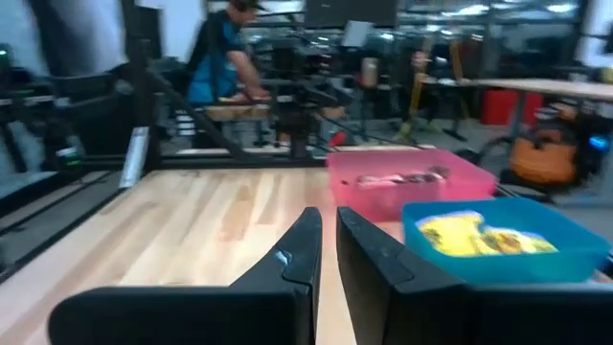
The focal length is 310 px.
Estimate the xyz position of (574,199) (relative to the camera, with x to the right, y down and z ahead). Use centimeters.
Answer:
(212.2, 22.5, 243.0)

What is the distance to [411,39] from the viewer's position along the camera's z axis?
11.285 ft

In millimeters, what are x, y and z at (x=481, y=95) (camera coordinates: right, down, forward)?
(2235, -963, 3925)

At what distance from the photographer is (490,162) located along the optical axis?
2954 mm

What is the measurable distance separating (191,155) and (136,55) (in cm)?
26.7

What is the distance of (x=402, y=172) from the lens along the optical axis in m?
0.679

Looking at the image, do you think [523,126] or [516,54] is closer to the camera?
[523,126]

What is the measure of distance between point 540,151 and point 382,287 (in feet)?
9.966

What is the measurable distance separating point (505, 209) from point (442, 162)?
0.816 ft

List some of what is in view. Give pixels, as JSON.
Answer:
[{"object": "person", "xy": [230, 53]}]

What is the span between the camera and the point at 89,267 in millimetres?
390

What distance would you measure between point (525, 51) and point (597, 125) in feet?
5.210

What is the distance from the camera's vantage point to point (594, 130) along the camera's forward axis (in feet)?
7.799

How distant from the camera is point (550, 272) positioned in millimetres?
314

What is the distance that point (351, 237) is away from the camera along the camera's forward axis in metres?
0.085

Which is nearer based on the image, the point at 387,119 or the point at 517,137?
the point at 517,137

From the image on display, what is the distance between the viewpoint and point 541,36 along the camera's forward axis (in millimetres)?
3493

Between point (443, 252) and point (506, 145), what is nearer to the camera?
point (443, 252)
